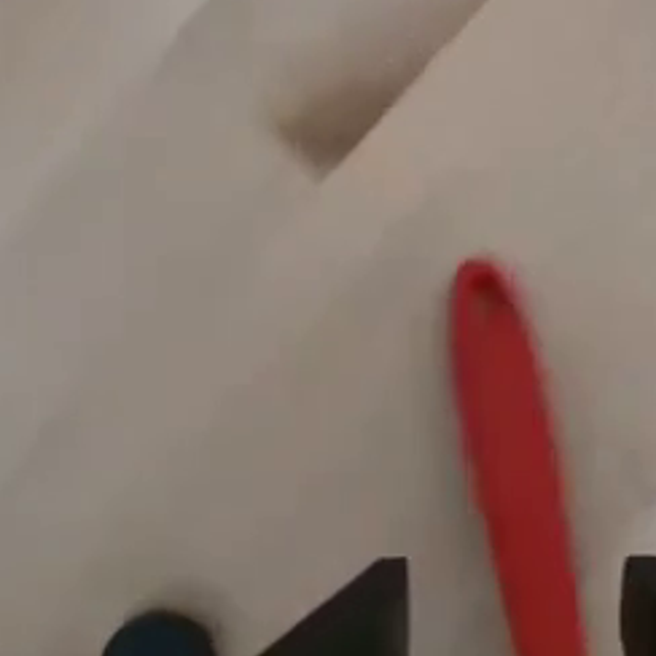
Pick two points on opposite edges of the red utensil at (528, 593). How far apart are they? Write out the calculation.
Physical span ≈ 1.2 cm
Edges: (504, 598), (572, 586)
Apparent span = √((572 - 504)² + (598 - 586)²) = 69 px
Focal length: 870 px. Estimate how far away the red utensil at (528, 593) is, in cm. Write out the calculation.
Distance = focal length · physical span / apparent span = 870 · 1.2 / 69 = 15.1 cm
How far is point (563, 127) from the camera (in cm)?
17.7
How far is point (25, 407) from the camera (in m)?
0.179
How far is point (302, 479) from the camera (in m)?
0.173
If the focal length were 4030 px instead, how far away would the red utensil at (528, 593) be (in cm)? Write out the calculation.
Distance = focal length · physical span / apparent span = 4030 · 1.2 / 69 = 70.1 cm
